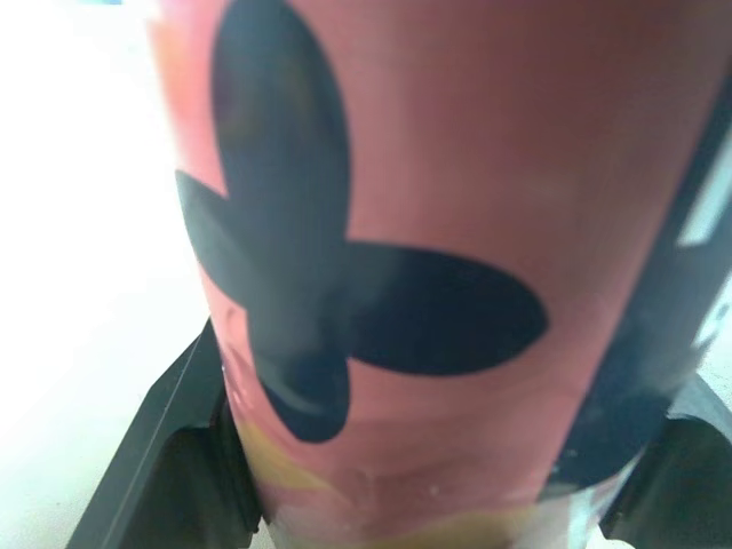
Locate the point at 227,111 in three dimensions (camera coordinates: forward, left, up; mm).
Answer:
(44, 14, 16)

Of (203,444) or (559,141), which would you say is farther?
(203,444)

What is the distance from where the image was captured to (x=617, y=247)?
45 mm

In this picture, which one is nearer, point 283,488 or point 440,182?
point 440,182

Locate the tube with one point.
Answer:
(434, 229)

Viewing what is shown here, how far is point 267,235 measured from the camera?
4.9 centimetres

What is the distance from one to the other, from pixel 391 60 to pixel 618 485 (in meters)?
0.07

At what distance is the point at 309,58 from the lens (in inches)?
1.51

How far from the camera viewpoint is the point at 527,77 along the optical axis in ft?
0.12

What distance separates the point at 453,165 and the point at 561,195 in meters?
0.01

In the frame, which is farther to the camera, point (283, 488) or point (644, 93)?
point (283, 488)

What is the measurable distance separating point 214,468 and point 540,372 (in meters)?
0.04

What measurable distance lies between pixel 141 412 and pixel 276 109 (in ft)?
0.15

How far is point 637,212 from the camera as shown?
4.3 centimetres

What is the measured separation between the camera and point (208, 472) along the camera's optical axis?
0.06 meters

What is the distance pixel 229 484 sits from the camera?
0.212ft

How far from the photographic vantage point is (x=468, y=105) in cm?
3.8

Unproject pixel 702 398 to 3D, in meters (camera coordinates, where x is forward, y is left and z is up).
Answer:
(0.061, -0.046, -0.017)
